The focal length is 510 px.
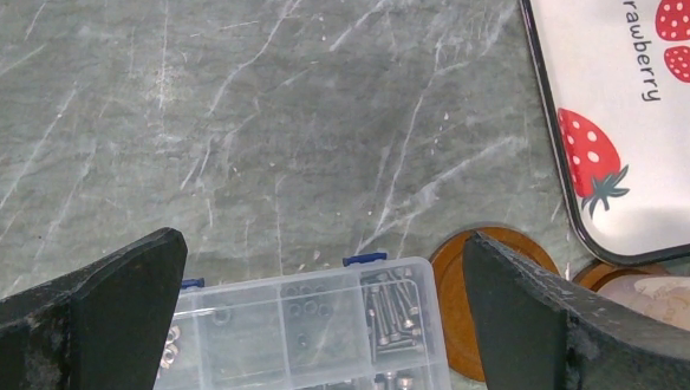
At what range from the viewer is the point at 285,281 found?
0.321 meters

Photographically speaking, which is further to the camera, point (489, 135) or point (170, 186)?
point (489, 135)

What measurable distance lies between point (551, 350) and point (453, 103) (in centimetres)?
32.0

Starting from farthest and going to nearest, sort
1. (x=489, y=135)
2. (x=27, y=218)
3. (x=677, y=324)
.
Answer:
(x=489, y=135) > (x=27, y=218) > (x=677, y=324)

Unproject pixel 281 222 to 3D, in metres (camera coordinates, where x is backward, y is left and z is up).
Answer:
(-0.364, 0.045, -0.019)

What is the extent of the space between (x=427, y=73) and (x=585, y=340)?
335mm

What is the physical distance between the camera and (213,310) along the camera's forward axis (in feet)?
1.036

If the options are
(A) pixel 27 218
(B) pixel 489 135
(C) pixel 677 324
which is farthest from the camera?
(B) pixel 489 135

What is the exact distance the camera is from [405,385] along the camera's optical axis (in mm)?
345

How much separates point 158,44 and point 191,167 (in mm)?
95

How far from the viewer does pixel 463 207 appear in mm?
384

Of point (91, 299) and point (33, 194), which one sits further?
point (33, 194)

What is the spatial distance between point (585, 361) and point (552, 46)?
38.1 centimetres

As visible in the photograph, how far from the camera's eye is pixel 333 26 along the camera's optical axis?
1.270ft

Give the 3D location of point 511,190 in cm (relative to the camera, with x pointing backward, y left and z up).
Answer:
(-39.1, -12.7, 0.3)

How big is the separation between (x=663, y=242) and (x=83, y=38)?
1.520 ft

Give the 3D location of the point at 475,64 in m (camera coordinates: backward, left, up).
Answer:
(-0.400, -0.103, 0.103)

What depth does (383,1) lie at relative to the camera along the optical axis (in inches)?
15.57

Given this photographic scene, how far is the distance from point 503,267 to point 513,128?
304 millimetres

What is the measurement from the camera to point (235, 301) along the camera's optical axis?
318 millimetres

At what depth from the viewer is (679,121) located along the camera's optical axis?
16.38 inches

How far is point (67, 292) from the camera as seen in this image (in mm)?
92

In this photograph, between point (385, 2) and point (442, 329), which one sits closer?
point (442, 329)
